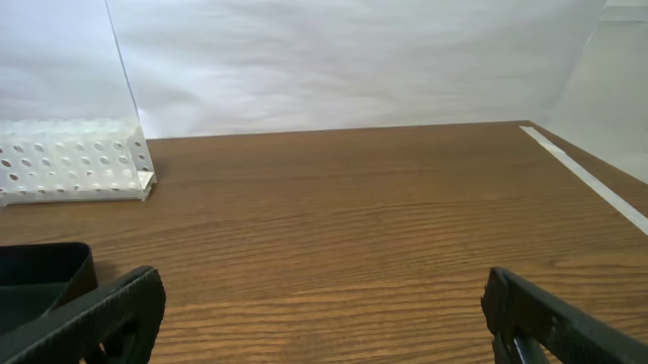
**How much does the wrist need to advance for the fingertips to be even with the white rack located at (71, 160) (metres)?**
~0.266 metres

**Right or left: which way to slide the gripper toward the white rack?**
left

